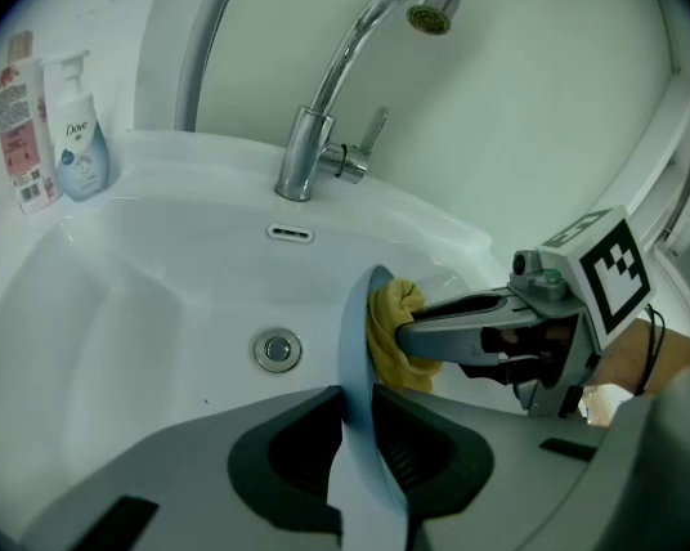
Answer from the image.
Which is further off, the point at (x=447, y=215) or the drain at (x=278, y=349)?
The point at (x=447, y=215), by depth.
Estimate how far from the lens the point at (x=279, y=186) is. Roughly is fine.
About 230 mm from the camera.
I need to know if the point at (x=247, y=224) is closer than 400 mm to the camera. Yes or no?
Yes.
Find out if the point at (x=300, y=201) is farther than 570 mm from the camera
Yes or no?
No.
distance from camera to the point at (x=179, y=227)? Roughly is fine.
Its depth is about 183 mm.
